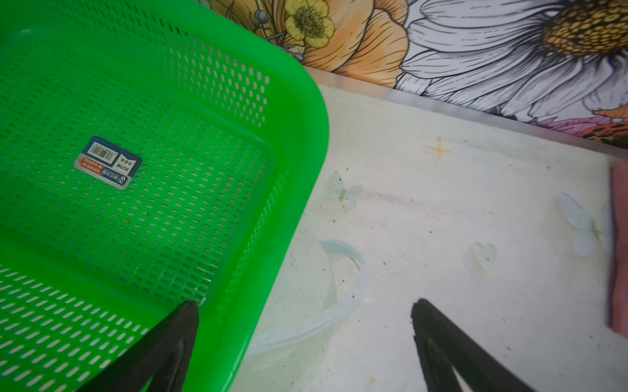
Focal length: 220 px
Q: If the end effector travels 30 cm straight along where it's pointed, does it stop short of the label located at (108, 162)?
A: No
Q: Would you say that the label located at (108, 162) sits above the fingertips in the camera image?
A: Yes.
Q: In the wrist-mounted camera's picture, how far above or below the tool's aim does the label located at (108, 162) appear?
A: A correction of 0.9 cm up.
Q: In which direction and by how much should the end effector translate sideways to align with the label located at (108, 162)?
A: About 20.2 cm to the left, I think.
